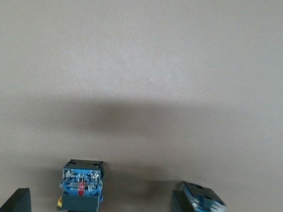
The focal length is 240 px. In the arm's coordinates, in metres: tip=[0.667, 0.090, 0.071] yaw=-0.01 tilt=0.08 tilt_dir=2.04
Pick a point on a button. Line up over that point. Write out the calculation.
Button: pixel (81, 206)
Where the gripper would land: (110, 166)
Offset right in the picture: about -0.024 m
Offset up in the picture: about -0.027 m
Picture right, in the arm's axes = (cos(yaw), sin(yaw)) = (cos(-0.01), sin(-0.01)) = (1.000, -0.010)
Picture up, in the arm's axes = (-sin(yaw), cos(yaw)) = (0.010, 1.000)
Move = offset right * picture right + offset up * picture up = -0.024 * (1.000, -0.010) + (-0.027) * (0.010, 1.000) = (-0.024, -0.027) m
Target = tip + move = (0.667, 0.090) + (-0.024, -0.027) = (0.643, 0.063) m
Distance to move = sqrt((-0.024)^2 + (-0.027)^2) = 0.036 m
Already lined up (within 0.02 m)? 0.036 >= 0.02, so no
